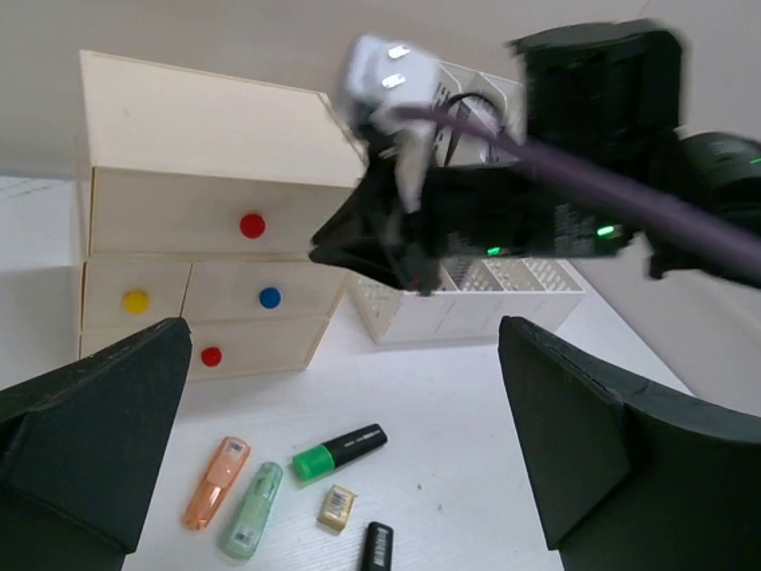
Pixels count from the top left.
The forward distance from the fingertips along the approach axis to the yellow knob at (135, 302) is 154 millimeters.
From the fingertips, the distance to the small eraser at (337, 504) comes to 364 millimeters.
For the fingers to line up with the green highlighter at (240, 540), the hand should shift 89 millimeters left.
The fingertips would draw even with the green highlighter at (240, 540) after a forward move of 11 millimeters.
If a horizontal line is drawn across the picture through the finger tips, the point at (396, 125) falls above it.
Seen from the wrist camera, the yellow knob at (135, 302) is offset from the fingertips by 168 millimeters left.
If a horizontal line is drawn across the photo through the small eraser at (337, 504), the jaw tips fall above it.
